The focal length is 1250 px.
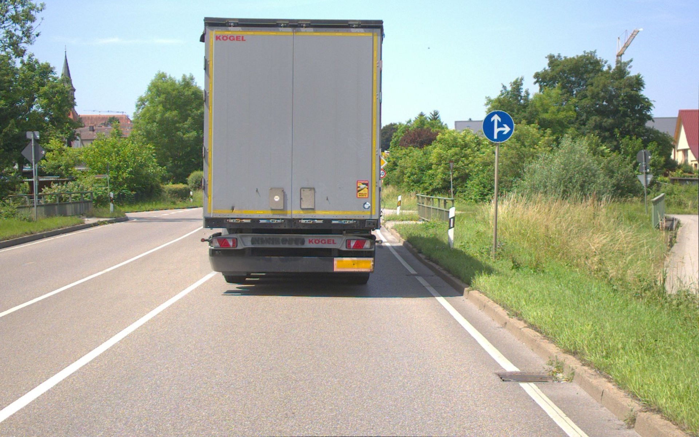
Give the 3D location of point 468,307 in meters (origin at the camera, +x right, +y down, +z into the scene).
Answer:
(1.62, 1.23, 16.61)

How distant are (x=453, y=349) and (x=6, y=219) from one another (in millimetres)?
28200

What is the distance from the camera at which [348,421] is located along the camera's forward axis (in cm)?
839

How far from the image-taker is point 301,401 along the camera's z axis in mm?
9205

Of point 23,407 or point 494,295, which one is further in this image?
point 494,295

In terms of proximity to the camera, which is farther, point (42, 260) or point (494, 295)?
point (42, 260)

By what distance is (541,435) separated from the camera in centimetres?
794

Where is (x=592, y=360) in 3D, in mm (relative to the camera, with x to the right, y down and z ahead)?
(1997, 1179, 10135)

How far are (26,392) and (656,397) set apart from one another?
4.59 meters

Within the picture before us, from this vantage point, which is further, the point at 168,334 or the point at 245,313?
the point at 245,313

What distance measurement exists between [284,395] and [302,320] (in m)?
5.45

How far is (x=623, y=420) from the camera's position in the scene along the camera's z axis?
8.42 m

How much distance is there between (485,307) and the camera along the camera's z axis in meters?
16.6

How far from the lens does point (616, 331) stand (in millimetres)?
11662

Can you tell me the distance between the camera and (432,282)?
21050mm

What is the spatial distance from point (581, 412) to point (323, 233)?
12404mm

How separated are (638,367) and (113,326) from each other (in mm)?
6651

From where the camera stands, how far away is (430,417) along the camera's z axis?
27.8 feet

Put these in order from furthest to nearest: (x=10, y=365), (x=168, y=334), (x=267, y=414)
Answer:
(x=168, y=334) → (x=10, y=365) → (x=267, y=414)

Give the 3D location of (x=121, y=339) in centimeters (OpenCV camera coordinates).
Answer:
(-229, 126, 1266)

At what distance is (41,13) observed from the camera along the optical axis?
56515mm

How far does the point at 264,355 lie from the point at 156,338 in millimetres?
1662

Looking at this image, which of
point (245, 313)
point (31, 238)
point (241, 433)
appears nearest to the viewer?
point (241, 433)
